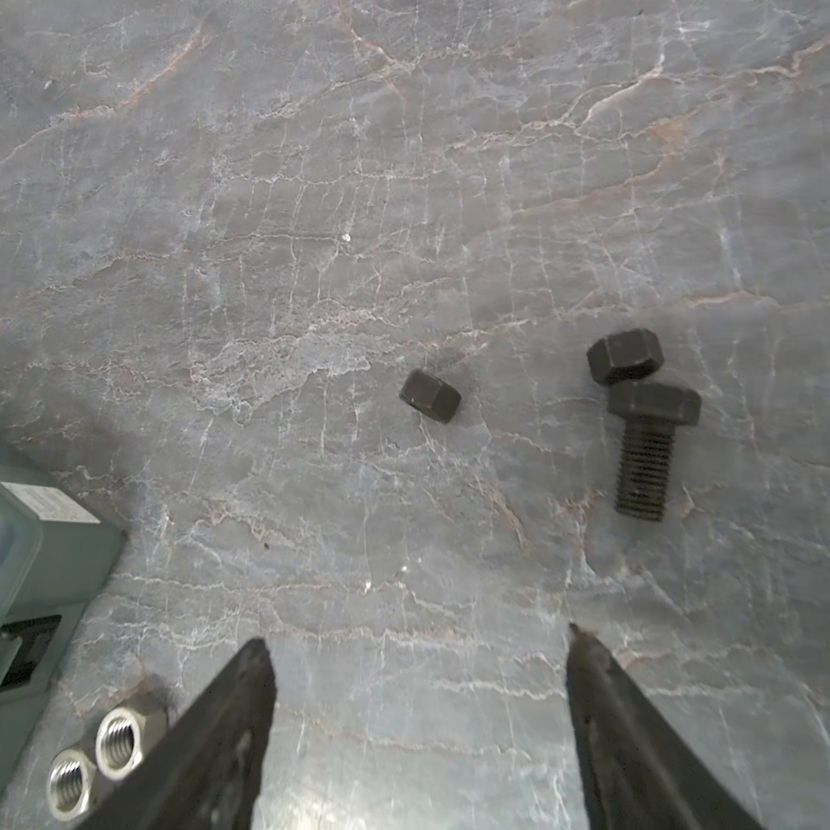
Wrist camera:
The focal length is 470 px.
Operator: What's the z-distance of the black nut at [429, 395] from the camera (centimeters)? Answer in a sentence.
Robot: Measured from the camera, the black nut at [429, 395] is 16.9 cm away.
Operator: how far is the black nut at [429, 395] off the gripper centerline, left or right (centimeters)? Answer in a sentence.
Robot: The arm's lateral step to align the jaws with the black nut at [429, 395] is 0.7 cm right.
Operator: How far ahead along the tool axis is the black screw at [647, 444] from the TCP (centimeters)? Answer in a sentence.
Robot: The along-axis distance from the fingertips to the black screw at [647, 444] works out to 6.2 cm.
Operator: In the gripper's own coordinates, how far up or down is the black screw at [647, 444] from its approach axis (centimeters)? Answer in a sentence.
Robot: On the wrist cam picture, the black screw at [647, 444] is away from where the fingers aim, vertically, by 1.0 cm up.
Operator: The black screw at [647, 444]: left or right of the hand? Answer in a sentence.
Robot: Measured against the claw, the black screw at [647, 444] lies right.
